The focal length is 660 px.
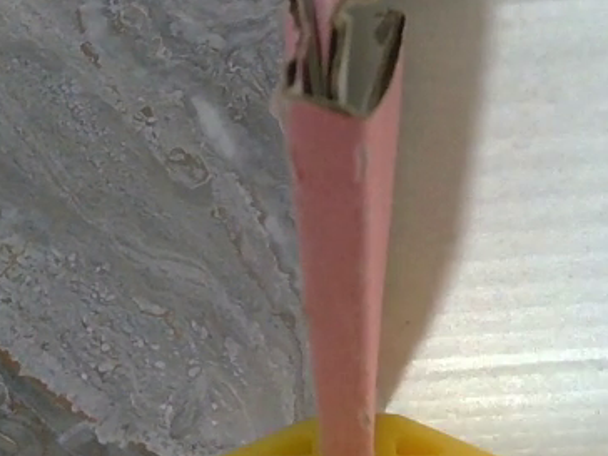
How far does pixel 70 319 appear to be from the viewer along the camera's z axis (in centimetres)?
26.1

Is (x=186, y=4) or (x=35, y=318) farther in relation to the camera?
(x=186, y=4)

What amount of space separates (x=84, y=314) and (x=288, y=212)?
0.112m

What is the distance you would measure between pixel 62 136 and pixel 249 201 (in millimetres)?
90

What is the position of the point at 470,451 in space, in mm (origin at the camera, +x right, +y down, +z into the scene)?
(20, 26, 77)

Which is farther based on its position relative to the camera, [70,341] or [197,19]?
[197,19]

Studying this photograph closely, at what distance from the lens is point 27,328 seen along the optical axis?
0.827 feet

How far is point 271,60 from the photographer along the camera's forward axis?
341 millimetres

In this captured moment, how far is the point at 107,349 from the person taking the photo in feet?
0.880

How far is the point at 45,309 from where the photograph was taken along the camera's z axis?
25.7 cm

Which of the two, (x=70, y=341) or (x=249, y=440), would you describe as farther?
(x=249, y=440)

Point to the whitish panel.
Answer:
(600, 172)

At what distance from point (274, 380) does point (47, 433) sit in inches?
4.04

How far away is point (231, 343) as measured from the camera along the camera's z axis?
30.2 centimetres

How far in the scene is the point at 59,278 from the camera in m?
0.261

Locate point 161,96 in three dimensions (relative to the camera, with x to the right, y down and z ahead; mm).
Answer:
(-65, -60, 300)

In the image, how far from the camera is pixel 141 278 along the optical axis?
0.281m

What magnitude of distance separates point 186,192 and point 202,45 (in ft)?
0.243
